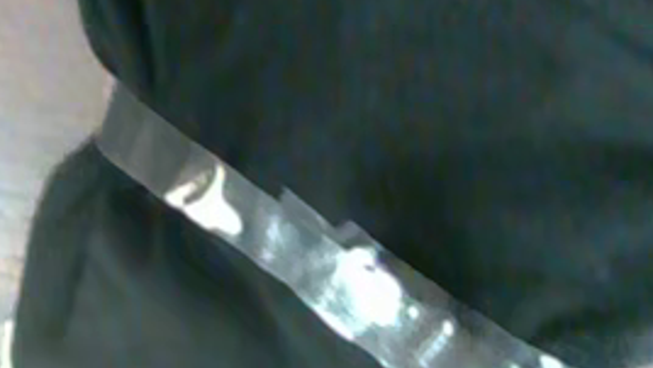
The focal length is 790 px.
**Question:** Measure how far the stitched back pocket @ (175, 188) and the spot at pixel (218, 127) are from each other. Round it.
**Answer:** No stitched back pocket in view, so I can't say.

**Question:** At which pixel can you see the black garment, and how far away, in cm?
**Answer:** (456, 30), 11 cm

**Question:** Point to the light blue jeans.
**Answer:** No light blue jeans in view, so I can't say.

